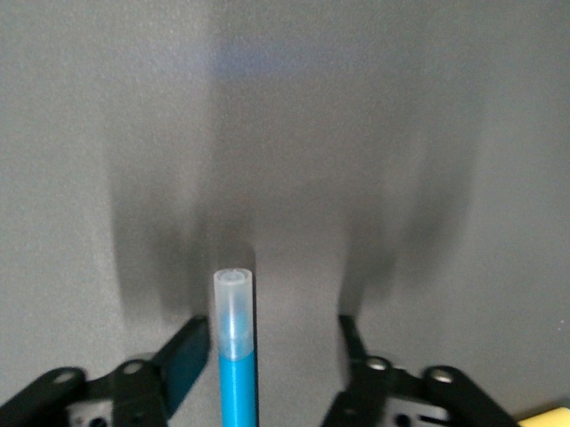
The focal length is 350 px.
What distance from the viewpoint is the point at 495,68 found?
0.14m

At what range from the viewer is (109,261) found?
0.13 metres

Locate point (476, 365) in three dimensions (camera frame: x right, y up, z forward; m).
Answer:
(0.094, -0.075, 0.170)

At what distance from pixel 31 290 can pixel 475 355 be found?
0.654ft

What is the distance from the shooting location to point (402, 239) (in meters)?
0.15

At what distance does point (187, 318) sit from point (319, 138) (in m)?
0.09

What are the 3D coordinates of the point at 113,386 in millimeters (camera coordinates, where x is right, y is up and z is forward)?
(-55, -54, 108)

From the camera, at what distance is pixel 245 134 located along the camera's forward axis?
0.13m

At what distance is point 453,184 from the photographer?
0.14 m

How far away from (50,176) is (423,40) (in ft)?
0.48

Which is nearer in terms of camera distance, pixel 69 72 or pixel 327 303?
pixel 69 72

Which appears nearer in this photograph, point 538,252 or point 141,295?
point 141,295

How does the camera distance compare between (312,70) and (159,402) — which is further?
(312,70)

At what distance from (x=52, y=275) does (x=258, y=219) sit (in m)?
0.08

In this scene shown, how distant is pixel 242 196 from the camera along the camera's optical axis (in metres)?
0.13

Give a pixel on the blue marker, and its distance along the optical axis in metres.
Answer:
(236, 356), 0.140 metres

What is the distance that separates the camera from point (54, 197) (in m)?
0.12

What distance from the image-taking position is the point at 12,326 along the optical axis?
5.29 inches
